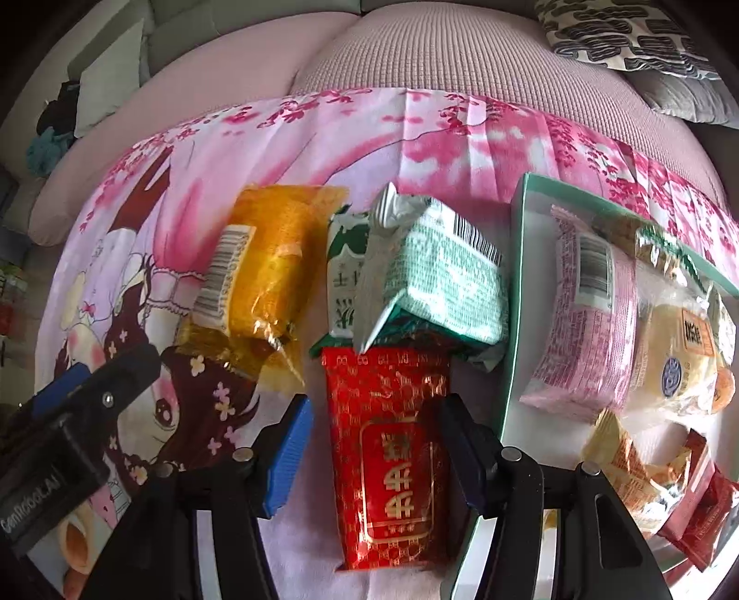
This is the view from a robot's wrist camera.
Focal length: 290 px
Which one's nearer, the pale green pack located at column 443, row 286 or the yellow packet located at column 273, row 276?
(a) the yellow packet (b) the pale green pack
b
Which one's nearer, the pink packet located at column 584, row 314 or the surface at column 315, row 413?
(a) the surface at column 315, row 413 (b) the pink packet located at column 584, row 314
b
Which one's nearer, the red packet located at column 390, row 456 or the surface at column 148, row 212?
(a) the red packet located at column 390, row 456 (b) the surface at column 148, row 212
a
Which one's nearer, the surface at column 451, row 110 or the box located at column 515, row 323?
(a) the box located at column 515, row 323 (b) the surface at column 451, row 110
a
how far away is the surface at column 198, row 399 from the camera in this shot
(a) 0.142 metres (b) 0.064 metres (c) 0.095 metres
a
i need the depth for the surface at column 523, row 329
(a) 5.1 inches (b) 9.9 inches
a
